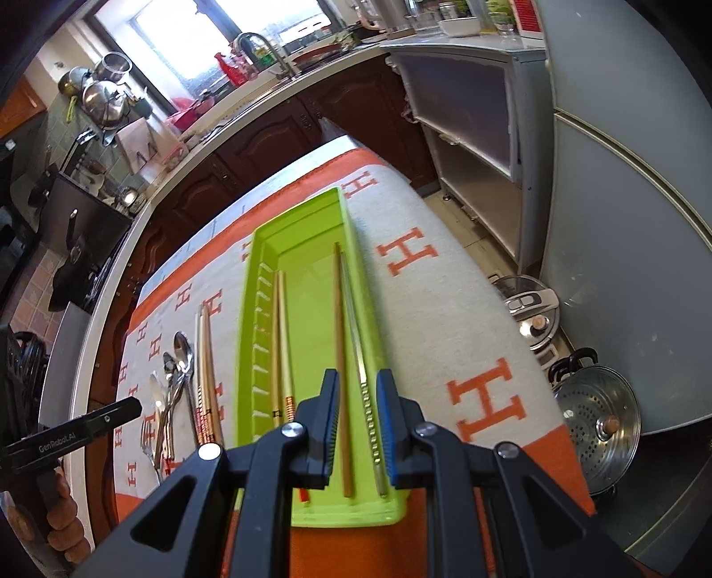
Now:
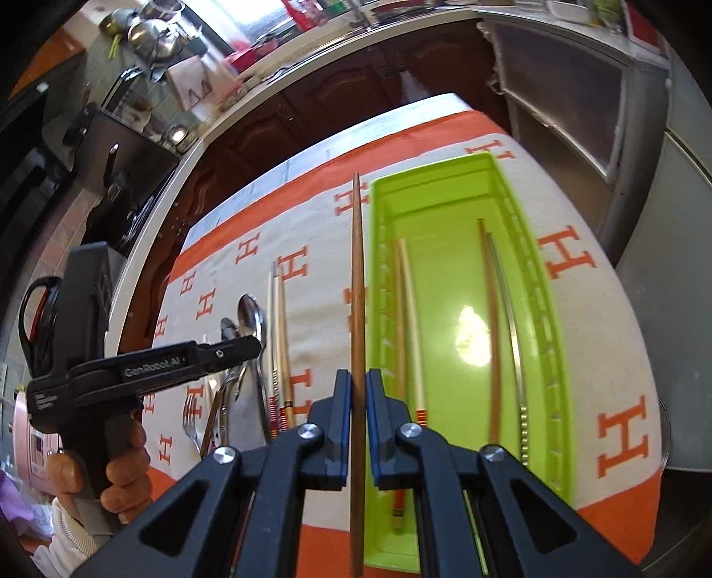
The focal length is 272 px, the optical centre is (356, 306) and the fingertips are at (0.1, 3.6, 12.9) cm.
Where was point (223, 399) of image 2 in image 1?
[168, 417]
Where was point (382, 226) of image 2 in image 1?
[261, 264]
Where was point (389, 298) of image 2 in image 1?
[264, 317]
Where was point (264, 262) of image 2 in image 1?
[193, 307]
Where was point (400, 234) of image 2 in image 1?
[280, 267]
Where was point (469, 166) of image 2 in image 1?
[325, 201]
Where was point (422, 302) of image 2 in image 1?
[292, 317]
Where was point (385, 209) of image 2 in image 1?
[266, 250]
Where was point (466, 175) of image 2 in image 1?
[325, 209]
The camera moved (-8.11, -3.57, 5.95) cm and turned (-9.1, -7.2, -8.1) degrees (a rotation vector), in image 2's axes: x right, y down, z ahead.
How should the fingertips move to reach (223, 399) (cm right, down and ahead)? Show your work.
In image 1: (168, 417)
Lens distortion: too large to triangulate
Depth by eye ≈ 26.2 cm
Right of the camera ≈ -14.7 cm
Down from the camera ≈ 10.3 cm
From the fingertips = (right, down, depth) − fingertips = (-14.7, 10.3, 26.2) − (0.1, 3.6, 12.9) = (-14.8, 6.7, 13.3) cm
Would closing now pinch that exact spot? no
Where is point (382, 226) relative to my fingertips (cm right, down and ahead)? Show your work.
In image 1: (261, 264)
Lens distortion: too large to triangulate
Depth by eye ≈ 22.4 cm
Right of the camera ≈ 2.1 cm
Down from the camera ≈ -6.8 cm
From the fingertips = (right, down, depth) − fingertips = (2.1, -6.8, 22.4) − (0.1, 3.6, 12.9) = (2.0, -10.4, 9.5) cm
Would closing now pinch that exact spot? no
